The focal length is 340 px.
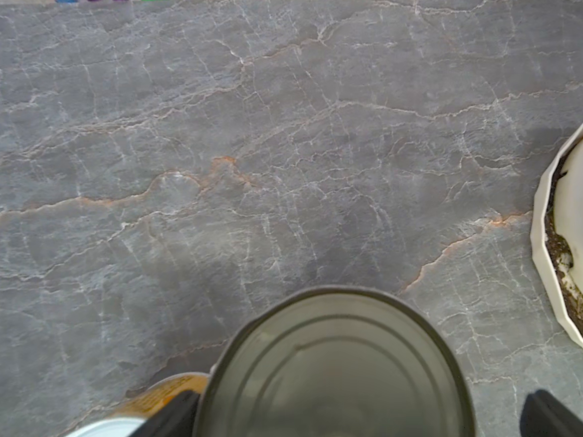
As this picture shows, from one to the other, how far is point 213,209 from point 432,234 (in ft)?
0.433

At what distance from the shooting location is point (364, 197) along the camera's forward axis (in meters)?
0.201

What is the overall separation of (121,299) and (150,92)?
0.383 ft

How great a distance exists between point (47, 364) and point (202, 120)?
150 mm

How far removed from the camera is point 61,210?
0.225 m

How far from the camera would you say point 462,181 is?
0.636 feet

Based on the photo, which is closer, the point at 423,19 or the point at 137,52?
the point at 423,19

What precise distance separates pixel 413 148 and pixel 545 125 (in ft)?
0.295

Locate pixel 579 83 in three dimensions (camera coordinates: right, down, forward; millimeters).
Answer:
(194, -85, 192)

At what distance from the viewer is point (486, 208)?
0.189 metres

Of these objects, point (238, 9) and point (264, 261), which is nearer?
point (264, 261)

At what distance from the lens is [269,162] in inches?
8.37

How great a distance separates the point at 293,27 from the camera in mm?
225

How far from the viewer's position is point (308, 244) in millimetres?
201

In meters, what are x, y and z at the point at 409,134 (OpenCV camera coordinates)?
(0.076, -0.050, 0.203)

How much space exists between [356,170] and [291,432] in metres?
0.146

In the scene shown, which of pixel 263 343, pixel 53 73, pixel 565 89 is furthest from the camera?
pixel 53 73

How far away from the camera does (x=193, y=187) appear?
0.710ft

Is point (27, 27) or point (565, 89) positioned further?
point (27, 27)

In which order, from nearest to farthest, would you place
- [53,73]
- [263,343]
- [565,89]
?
[263,343] → [565,89] → [53,73]

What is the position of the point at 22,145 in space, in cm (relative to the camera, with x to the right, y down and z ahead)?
(-15.3, -4.0, 23.5)

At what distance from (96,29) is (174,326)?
179 mm

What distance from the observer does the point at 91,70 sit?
23.7 centimetres
